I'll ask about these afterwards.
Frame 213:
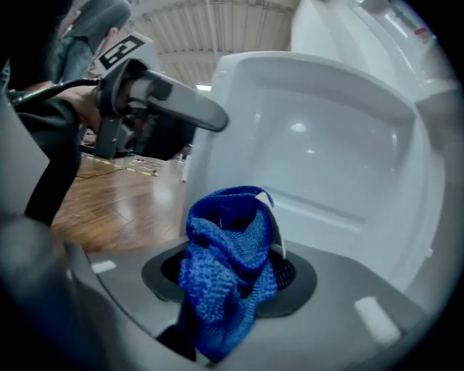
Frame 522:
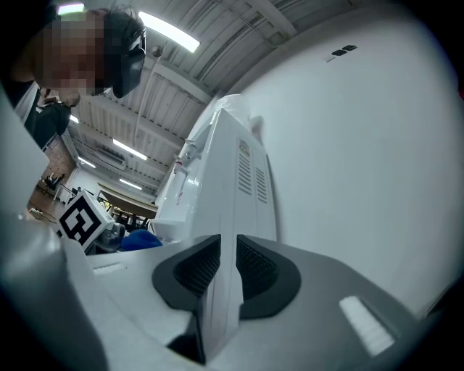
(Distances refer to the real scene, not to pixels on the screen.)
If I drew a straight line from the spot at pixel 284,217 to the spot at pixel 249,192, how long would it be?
about 15.9 cm

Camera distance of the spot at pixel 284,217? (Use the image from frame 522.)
about 32.1 cm

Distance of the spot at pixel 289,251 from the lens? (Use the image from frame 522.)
about 6.9 cm

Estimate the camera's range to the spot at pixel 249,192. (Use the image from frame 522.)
about 27.5 cm

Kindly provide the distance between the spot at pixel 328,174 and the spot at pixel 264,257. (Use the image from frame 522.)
about 35.6 cm

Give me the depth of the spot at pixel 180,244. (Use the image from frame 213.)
about 7.8 cm

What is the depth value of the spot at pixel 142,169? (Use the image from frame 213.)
about 104.5 cm

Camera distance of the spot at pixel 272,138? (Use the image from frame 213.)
about 16.1 cm

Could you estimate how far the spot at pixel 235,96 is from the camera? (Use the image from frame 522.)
about 59.1 cm

